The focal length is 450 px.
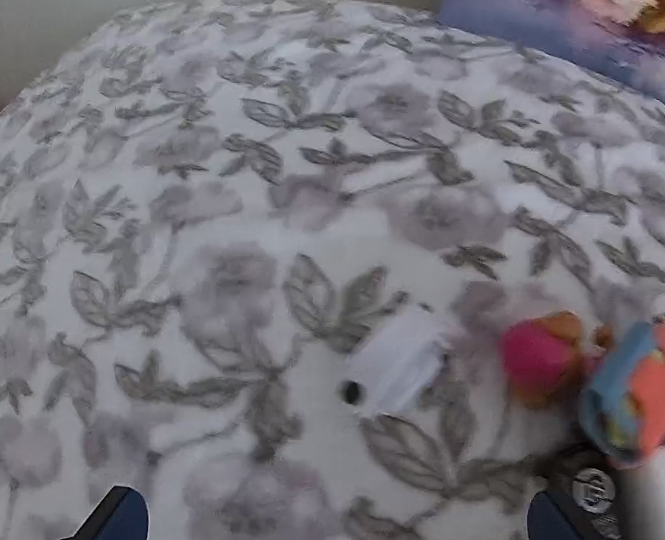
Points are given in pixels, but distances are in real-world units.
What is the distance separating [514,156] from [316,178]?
0.141 meters

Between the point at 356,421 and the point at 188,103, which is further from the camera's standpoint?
the point at 188,103

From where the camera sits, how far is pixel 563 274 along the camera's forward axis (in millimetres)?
242

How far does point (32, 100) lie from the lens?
471mm

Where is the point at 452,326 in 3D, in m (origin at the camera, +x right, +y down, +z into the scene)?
(0.064, 0.029, 0.231)

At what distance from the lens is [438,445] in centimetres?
19.8

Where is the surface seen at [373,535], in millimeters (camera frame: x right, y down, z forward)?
(19, 120, 178)

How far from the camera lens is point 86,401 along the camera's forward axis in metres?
0.231

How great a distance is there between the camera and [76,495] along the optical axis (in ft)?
0.655

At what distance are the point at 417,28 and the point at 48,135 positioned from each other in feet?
1.315

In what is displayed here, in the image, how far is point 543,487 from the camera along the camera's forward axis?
0.589ft

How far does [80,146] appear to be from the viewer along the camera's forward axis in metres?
0.375

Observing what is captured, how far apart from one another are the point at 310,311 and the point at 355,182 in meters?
0.099

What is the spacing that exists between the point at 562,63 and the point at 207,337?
0.412 metres

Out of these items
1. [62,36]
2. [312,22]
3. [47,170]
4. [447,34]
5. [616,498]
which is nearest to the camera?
[616,498]

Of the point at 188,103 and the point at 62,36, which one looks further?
the point at 62,36

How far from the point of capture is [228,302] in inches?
10.02

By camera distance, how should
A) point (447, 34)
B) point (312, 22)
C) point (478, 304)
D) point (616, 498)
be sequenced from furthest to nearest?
point (312, 22) → point (447, 34) → point (478, 304) → point (616, 498)

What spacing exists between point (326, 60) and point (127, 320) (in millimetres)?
289

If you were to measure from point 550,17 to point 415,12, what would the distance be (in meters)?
0.149

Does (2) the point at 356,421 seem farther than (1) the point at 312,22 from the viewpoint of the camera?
No

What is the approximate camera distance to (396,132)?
0.319m

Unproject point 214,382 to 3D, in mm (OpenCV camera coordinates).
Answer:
(-64, 59, 228)
